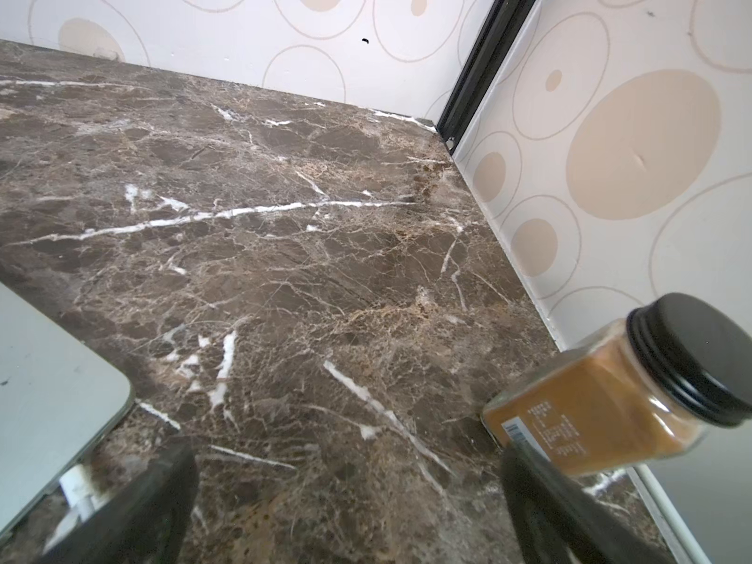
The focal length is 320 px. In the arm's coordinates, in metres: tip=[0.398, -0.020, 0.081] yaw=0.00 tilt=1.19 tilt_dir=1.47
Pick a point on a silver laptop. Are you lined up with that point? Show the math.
Silver laptop: at (10, 398)
Going straight down, the gripper lands at: (312, 497)
Gap right in the picture ≈ -0.127 m
Gap up in the picture ≈ 0.023 m
Picture right, in the arm's axes = (cos(yaw), sin(yaw)) = (cos(0.00), sin(0.00)) = (1.000, 0.000)
Picture up, in the arm's axes = (-sin(yaw), cos(yaw)) = (0.000, 1.000)
Move = gap right × picture right + gap up × picture up = -0.127 × (1.000, 0.000) + 0.023 × (0.000, 1.000) = (-0.127, 0.023) m
Target = tip + move = (0.398, -0.020) + (-0.127, 0.023) = (0.271, 0.003) m
Distance to move = √((-0.127)² + 0.023²) = 0.129 m
Lined up (within 0.02 m)? 0.129 ≥ 0.02, so no
